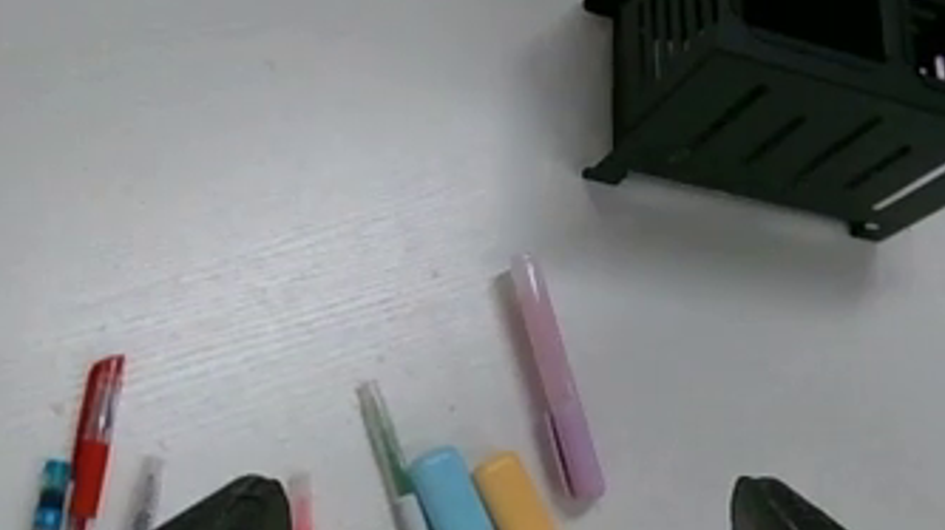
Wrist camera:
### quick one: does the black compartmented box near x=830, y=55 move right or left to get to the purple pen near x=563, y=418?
left

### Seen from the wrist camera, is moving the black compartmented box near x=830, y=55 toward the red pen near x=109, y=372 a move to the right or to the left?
left

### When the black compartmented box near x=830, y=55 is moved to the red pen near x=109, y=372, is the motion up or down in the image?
down

